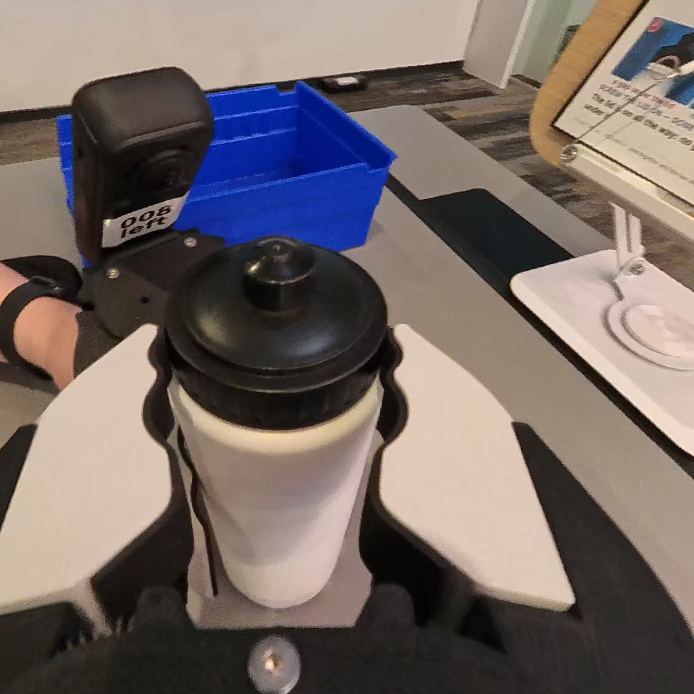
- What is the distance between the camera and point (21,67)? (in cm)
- Maybe 205.9 centimetres.
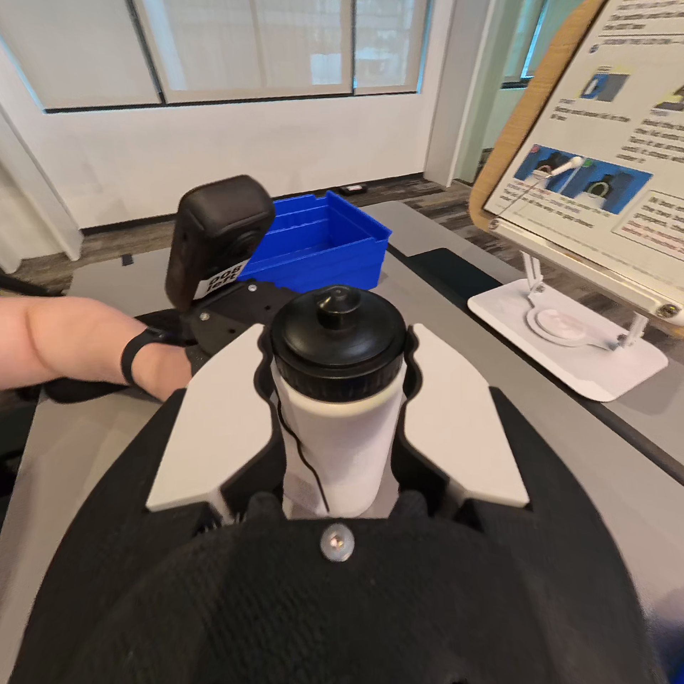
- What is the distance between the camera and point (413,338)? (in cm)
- Maybe 11.8 centimetres.
